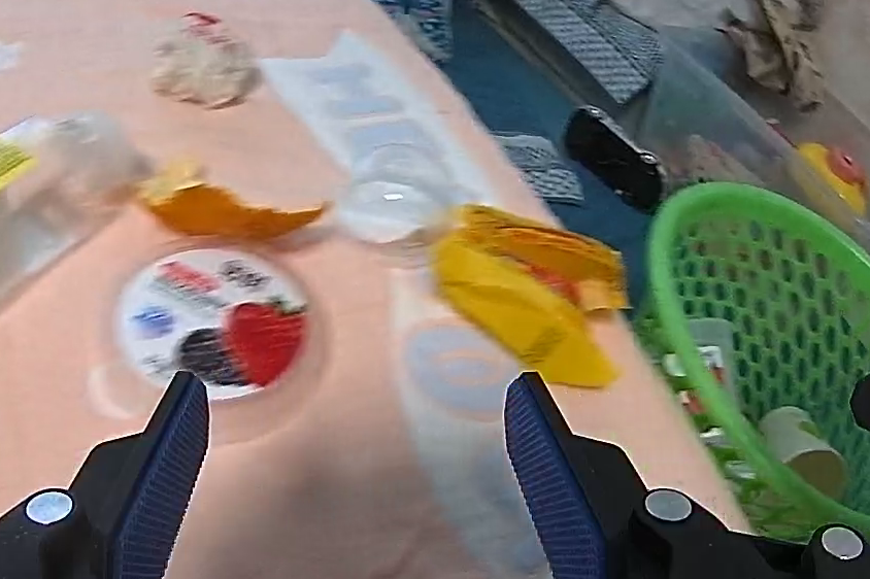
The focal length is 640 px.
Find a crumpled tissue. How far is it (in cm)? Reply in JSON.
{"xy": [204, 66], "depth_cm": 35.1}
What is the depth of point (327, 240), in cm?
30.8
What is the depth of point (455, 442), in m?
0.239
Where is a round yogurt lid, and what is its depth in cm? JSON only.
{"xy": [216, 321], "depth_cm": 24.0}
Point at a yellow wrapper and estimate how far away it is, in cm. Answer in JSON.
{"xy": [524, 286], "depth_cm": 25.6}
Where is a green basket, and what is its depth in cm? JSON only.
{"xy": [791, 349], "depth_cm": 42.2}
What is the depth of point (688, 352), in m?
0.267
